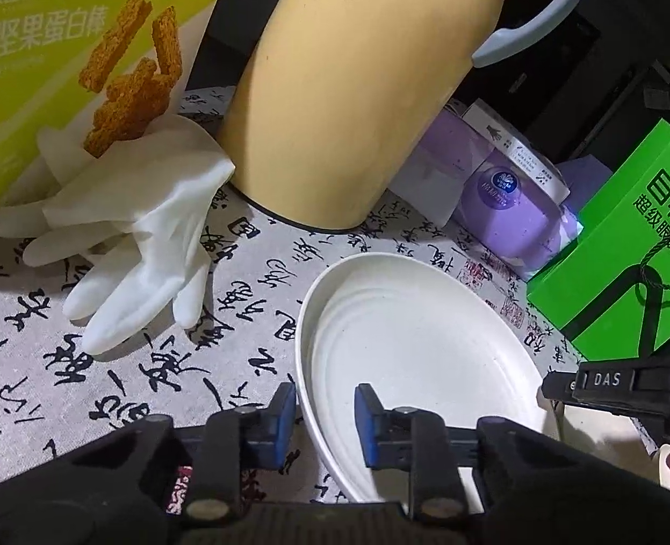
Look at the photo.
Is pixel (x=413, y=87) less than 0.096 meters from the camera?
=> No
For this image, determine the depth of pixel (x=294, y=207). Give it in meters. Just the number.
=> 0.279
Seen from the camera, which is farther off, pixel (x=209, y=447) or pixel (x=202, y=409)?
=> pixel (x=202, y=409)
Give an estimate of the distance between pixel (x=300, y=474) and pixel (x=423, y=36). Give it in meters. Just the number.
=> 0.241
